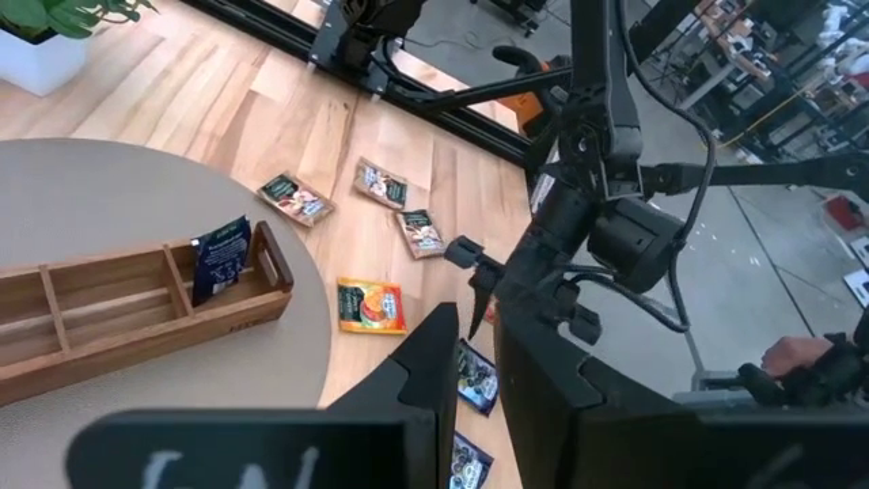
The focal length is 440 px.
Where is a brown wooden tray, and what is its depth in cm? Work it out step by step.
Pixel: (98, 313)
Edge pixels: (119, 254), (151, 358)
Size in the image = sqrt((151 - 119)**2 + (358 - 254)**2) = 109 px
Real size ~ 8.5 cm
Depth = focal length * real size / size in the image = 440 * 8.5 / 109 = 34.3 cm
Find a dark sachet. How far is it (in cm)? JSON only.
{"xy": [222, 246], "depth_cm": 36.8}
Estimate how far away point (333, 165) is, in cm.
58.1
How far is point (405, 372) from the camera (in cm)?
6.9
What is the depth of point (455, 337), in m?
0.086
